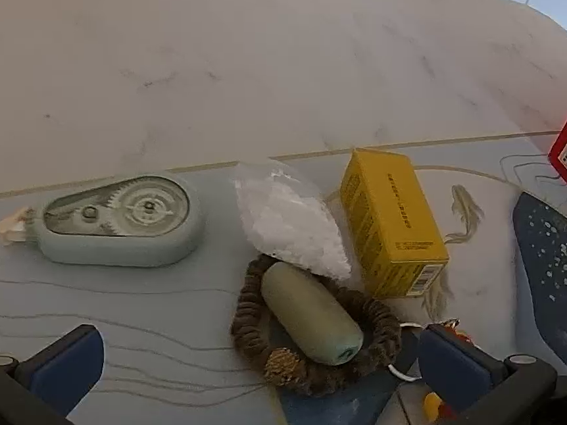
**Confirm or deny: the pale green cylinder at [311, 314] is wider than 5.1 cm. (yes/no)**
No.

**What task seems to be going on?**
Picking up small items from a patterned surface.

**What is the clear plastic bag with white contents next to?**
It is next to the yellow box, on the box's left side.

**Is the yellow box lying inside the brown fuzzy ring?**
No, it's outside the ring.

